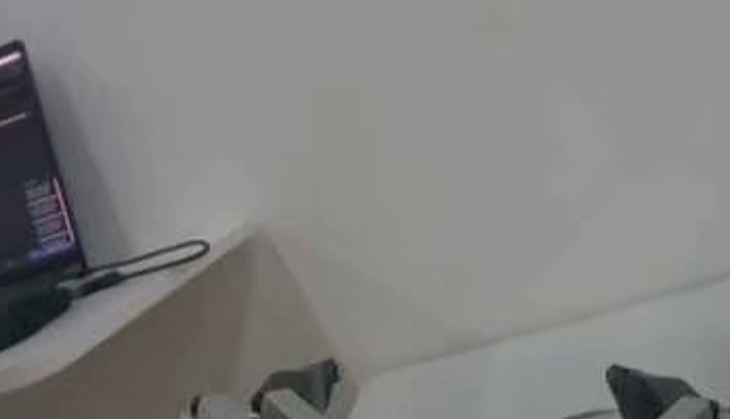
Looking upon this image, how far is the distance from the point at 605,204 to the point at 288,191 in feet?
1.081

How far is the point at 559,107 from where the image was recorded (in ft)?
2.165

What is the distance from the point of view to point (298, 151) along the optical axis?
28.92 inches

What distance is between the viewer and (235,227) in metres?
0.770

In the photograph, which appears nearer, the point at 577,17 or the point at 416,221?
the point at 577,17

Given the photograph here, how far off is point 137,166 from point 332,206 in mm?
221

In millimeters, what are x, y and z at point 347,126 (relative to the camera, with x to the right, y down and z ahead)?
(-16, -85, 716)

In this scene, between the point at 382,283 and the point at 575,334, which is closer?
the point at 575,334

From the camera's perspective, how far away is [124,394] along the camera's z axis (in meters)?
0.850

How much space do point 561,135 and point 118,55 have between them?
469 millimetres

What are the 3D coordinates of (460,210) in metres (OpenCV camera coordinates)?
(0.100, 0.001, 0.706)

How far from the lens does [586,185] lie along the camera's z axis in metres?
0.670

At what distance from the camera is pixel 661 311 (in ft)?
2.093

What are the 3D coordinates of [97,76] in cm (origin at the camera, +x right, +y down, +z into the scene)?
(-28.2, -14.2, 77.1)

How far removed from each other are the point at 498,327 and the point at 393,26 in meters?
0.330

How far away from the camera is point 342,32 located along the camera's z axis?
2.283ft

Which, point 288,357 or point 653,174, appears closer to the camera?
point 653,174

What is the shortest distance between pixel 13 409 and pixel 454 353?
0.548 meters

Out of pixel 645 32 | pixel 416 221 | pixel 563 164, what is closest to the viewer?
pixel 645 32

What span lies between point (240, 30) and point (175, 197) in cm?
19.6

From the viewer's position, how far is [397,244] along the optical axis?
28.78 inches

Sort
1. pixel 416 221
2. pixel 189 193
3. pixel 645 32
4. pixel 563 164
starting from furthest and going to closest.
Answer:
pixel 189 193, pixel 416 221, pixel 563 164, pixel 645 32

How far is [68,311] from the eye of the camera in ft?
1.878
